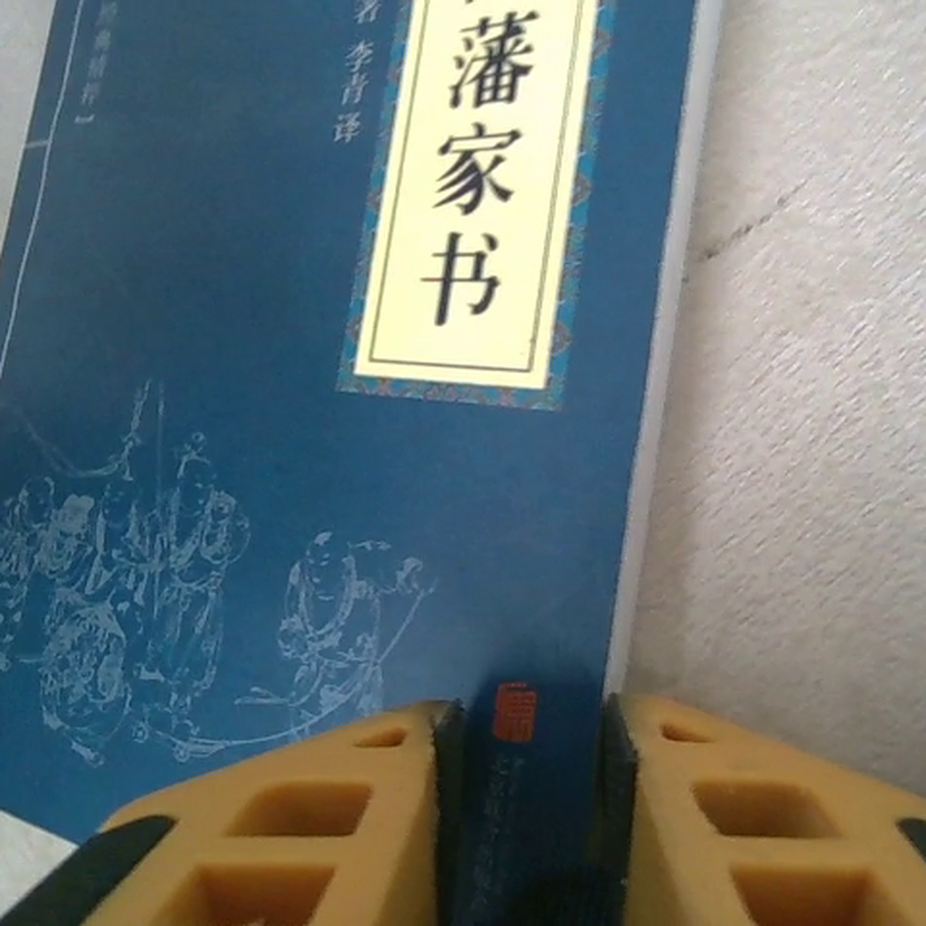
Is the thin dark blue paper-cover book at (284, 386) less than 4 in away from the gripper tips or not? Return JSON.
Answer: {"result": true}
